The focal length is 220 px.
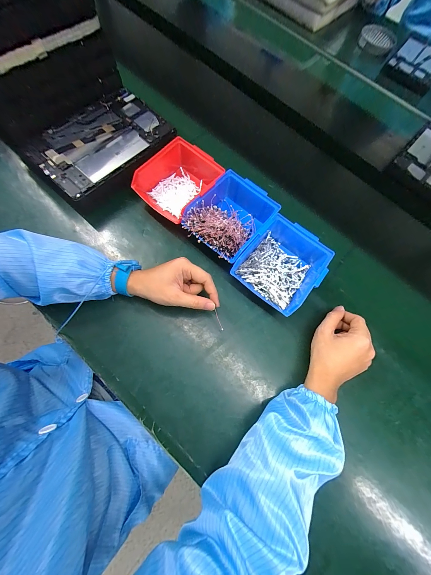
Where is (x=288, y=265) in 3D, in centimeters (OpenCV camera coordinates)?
(13.5, -4.2, 41.6)

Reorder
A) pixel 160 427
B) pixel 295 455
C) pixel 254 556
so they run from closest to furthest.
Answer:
pixel 254 556
pixel 295 455
pixel 160 427

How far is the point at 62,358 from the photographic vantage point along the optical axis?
0.471 m

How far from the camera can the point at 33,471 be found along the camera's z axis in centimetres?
24.6

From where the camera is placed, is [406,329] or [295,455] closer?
[295,455]

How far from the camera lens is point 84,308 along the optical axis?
37.2 centimetres

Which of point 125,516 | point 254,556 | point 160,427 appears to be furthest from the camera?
point 125,516

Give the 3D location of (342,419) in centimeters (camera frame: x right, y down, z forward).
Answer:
(20.2, 21.0, 35.6)

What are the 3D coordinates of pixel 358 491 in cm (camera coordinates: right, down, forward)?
(20.7, 29.8, 32.6)

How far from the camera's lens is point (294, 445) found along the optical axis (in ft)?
0.958

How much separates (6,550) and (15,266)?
0.296 m

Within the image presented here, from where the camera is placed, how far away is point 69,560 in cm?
18.6

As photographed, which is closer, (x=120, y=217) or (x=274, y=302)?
(x=274, y=302)

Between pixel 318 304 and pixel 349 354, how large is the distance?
112 millimetres

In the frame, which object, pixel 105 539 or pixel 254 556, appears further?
pixel 105 539

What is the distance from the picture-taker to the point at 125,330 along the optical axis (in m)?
0.368

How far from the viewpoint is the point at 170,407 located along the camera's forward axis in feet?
1.119

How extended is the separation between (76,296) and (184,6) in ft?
3.851

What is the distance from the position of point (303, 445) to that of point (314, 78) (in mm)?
1183

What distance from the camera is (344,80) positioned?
83.4 centimetres

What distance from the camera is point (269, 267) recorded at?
15.79 inches

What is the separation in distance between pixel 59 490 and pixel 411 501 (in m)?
0.478

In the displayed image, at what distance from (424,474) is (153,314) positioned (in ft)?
1.618
